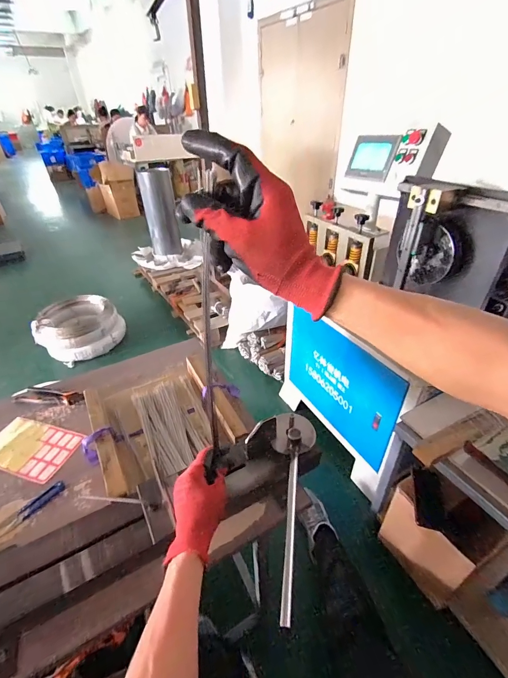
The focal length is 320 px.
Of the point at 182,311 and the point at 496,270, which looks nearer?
the point at 496,270

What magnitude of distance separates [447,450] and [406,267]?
0.45 meters

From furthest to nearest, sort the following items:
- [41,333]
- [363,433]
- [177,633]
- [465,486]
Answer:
[41,333]
[363,433]
[465,486]
[177,633]

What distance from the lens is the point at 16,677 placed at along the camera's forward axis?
0.41 metres

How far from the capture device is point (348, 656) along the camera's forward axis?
816 millimetres

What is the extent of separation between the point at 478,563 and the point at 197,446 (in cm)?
77.4

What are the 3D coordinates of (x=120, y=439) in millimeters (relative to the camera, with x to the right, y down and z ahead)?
(-275, 208, 667)

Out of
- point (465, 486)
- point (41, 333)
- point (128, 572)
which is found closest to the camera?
point (128, 572)

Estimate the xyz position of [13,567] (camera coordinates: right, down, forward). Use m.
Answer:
(-0.341, 0.323, 0.458)

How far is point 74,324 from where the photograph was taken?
1868mm

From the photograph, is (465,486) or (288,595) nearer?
(288,595)

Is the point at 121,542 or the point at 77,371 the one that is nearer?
the point at 121,542

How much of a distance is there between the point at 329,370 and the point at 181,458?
28.79 inches

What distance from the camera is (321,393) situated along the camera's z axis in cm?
130.5

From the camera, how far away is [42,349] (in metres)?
1.72

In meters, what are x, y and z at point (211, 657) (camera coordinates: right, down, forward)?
(-0.101, 0.751, 0.755)

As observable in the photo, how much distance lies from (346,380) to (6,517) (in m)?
0.97

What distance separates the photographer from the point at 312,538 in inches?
39.40

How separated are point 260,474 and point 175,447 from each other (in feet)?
0.62

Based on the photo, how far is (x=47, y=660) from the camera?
0.44 metres

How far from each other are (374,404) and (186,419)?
637 mm

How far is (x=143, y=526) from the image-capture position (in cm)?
50.2

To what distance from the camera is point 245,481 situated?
567 millimetres
